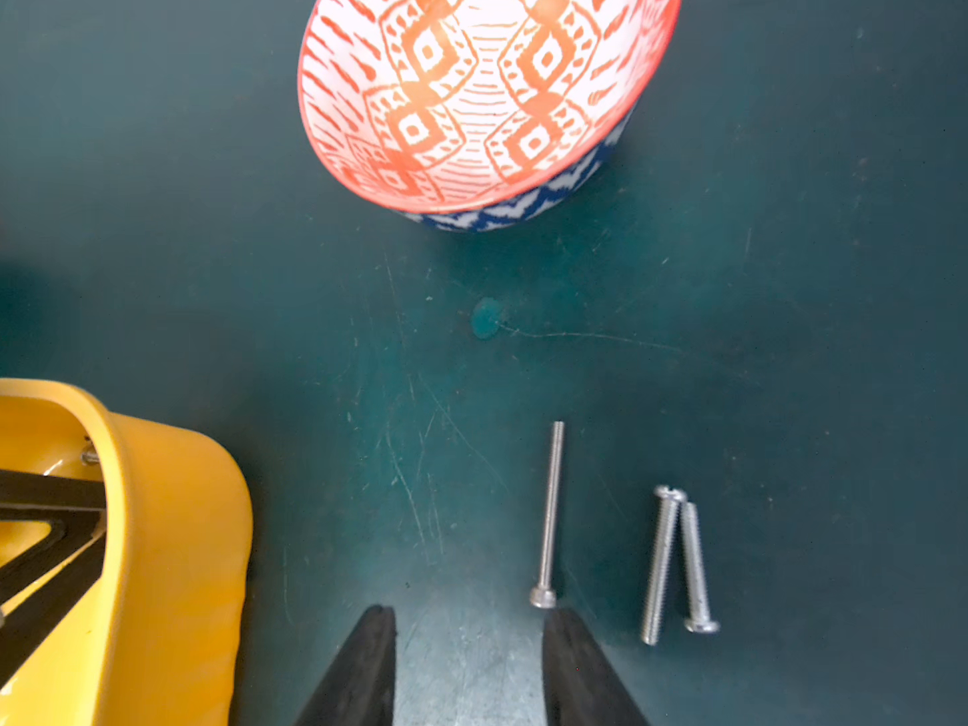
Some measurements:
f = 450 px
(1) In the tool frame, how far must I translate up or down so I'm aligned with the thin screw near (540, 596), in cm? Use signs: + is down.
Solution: 3.6
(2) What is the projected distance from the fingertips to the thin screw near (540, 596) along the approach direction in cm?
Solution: 4.0
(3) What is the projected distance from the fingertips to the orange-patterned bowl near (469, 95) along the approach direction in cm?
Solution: 15.1
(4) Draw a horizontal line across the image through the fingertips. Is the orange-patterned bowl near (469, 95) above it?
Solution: yes
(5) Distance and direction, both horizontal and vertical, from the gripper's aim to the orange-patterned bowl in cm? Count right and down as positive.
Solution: 0.4, -10.3
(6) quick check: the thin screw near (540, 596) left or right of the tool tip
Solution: right
